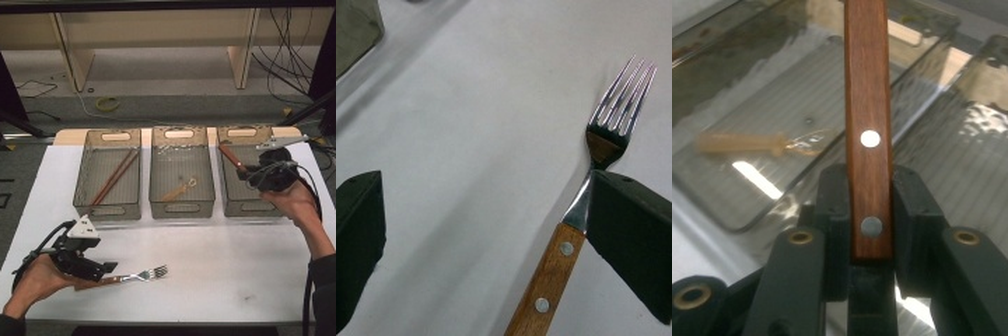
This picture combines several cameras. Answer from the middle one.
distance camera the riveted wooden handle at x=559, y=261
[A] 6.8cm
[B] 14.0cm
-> B
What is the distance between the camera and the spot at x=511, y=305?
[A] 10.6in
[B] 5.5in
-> B
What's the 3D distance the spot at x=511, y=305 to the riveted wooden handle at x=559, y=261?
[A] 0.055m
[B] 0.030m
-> B
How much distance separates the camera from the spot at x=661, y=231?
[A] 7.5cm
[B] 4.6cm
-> A
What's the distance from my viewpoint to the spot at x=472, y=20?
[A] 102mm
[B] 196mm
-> B
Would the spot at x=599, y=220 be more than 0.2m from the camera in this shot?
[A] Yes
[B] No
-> B
